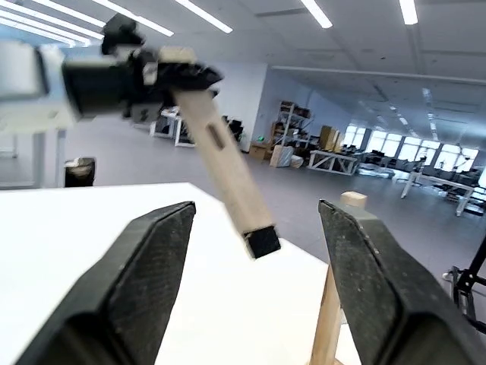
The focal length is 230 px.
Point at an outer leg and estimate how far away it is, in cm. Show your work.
Position in the image: (248, 212)
Opposite edges: (191, 91), (268, 253)
Apparent size = √((268 − 191)² + (253 − 91)²) = 179 px
True size ≈ 16.9 cm
Depth = focal length × true size / apparent size = 230 × 16.9 / 179 = 21.7 cm
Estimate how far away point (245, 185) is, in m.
0.21
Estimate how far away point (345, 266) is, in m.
0.08
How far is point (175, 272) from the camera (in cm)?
8.5
